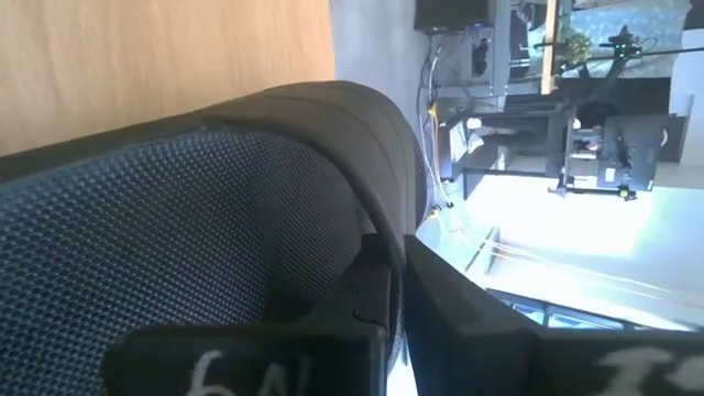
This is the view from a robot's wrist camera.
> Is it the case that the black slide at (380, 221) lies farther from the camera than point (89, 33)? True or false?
False
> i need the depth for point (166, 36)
14 centimeters
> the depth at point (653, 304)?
371 centimeters
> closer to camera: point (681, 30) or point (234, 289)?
Point (234, 289)
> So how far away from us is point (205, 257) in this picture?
12 centimeters
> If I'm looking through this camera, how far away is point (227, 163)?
12 centimeters
